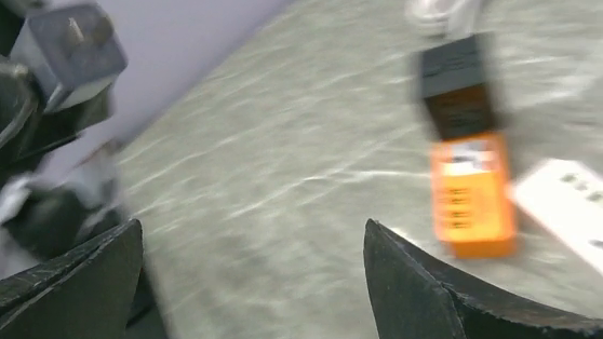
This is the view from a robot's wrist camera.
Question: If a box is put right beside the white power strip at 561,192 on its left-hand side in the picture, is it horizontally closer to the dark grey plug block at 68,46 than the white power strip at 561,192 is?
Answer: yes

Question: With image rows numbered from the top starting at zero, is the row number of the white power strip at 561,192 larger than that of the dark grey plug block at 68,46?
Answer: yes

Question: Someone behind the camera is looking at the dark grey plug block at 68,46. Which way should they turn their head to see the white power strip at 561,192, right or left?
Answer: right

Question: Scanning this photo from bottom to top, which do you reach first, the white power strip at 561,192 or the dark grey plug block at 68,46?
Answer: the white power strip

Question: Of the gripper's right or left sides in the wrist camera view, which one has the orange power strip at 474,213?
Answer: right

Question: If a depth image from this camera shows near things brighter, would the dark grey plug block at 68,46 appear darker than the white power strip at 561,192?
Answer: no

